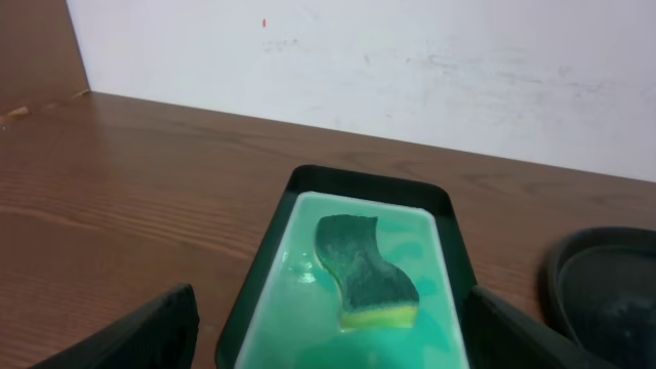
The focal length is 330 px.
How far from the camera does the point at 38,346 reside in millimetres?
234

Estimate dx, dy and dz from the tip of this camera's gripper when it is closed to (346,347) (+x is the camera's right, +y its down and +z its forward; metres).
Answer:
(0.013, 0.091, 0.159)

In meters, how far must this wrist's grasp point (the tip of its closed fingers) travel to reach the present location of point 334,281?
0.220

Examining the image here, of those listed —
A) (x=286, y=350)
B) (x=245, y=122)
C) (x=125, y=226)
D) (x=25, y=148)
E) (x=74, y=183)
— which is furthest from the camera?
(x=245, y=122)

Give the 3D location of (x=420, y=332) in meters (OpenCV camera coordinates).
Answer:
(0.074, 0.122, 0.274)

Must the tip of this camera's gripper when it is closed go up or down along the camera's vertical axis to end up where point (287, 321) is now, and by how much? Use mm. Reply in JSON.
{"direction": "down", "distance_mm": 76}

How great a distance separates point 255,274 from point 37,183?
0.305 metres

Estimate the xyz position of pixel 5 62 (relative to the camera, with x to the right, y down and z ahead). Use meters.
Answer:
(-0.491, -0.186, 0.499)

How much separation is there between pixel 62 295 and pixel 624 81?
2.495ft

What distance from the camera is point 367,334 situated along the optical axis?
0.266 metres

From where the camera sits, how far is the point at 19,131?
492mm

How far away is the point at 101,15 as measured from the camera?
22.48 inches

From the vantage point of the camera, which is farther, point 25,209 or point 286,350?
point 25,209

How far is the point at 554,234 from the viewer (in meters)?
0.420

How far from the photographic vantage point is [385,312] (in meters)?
0.259

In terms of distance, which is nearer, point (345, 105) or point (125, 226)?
point (125, 226)

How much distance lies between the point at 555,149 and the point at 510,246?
0.967 ft

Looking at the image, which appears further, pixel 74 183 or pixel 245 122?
pixel 245 122

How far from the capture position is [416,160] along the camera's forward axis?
551mm

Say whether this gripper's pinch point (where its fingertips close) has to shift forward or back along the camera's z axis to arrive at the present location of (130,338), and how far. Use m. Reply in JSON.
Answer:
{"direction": "back", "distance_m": 0.030}

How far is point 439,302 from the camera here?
0.991ft

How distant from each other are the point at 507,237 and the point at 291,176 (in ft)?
0.893

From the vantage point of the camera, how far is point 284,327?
0.858 ft

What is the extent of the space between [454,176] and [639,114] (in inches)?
12.61

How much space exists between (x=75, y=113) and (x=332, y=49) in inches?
17.84

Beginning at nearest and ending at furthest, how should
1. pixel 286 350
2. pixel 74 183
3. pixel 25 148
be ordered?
1. pixel 286 350
2. pixel 74 183
3. pixel 25 148

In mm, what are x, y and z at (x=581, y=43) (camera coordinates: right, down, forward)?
(376, -212, 493)
